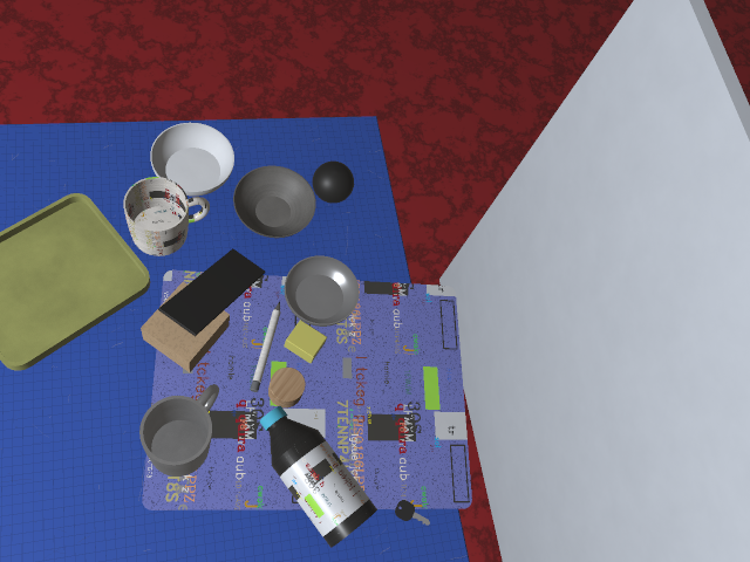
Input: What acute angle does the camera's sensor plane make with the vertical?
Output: around 63 deg
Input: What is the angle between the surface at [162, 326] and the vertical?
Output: around 90 deg
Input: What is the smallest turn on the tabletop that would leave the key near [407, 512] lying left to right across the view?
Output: around 26 deg
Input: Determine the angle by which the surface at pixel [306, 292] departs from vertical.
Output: around 90 deg
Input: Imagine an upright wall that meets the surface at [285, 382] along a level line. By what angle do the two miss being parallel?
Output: around 90 deg
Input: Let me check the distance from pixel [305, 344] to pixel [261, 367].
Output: around 2.3 inches
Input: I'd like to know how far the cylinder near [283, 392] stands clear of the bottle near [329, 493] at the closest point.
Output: around 0.3 inches
